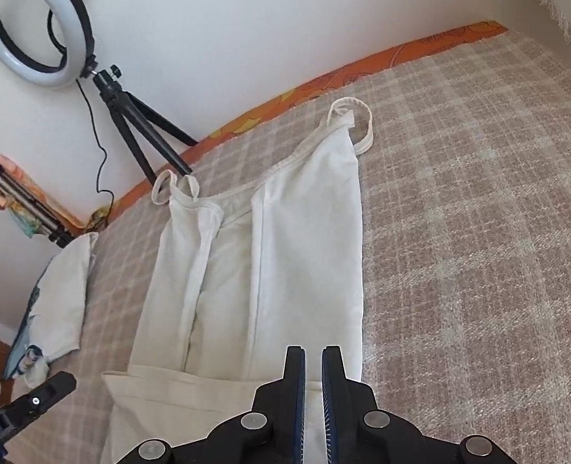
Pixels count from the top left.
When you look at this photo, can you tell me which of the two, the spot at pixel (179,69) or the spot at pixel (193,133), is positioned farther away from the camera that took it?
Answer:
The spot at pixel (193,133) lies farther out.
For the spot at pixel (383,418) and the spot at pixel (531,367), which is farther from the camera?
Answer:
the spot at pixel (531,367)
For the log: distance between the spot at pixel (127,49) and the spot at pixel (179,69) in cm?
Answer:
approx 9.1 cm
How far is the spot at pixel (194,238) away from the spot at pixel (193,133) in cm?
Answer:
Roughly 28.5 cm in a straight line.
